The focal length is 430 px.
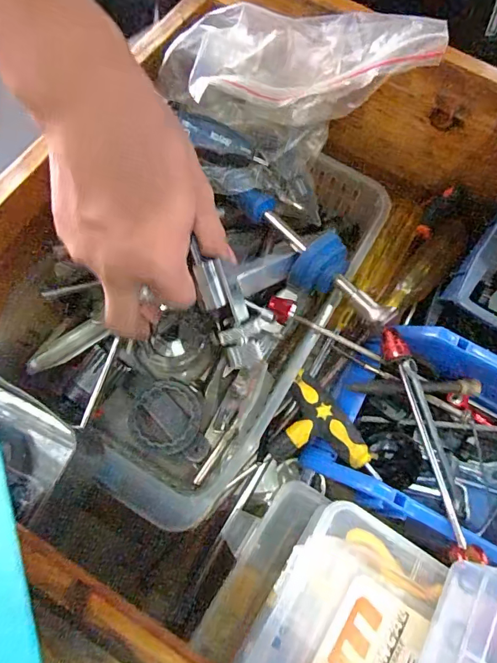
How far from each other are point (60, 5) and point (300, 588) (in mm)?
294

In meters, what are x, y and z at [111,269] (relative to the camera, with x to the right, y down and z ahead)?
(-0.070, -0.032, 0.222)

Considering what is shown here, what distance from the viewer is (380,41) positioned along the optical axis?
274 millimetres

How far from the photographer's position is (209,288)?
0.868ft

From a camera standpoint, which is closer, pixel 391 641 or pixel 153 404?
pixel 391 641

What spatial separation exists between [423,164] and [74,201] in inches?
10.42

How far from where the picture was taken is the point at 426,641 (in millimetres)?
208

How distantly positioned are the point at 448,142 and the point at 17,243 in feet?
0.998

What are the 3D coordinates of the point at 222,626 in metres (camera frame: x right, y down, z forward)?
(-0.015, 0.167, 0.245)

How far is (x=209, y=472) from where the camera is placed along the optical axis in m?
0.309

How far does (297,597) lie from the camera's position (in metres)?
0.221

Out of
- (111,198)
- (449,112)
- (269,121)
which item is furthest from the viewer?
(269,121)

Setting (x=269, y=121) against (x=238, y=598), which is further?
(x=269, y=121)

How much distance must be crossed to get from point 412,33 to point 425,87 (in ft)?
0.122

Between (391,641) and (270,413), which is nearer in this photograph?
(391,641)

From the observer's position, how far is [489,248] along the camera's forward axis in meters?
0.271

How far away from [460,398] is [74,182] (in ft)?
0.927

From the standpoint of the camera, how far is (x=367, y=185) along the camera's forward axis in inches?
13.73

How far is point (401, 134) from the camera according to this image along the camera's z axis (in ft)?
1.078

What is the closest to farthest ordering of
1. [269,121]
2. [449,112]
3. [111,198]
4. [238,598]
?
1. [111,198]
2. [238,598]
3. [449,112]
4. [269,121]

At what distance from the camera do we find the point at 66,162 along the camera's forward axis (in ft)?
0.663

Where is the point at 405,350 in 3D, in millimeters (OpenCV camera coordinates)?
(106, 12, 291)

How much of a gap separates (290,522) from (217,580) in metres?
0.069
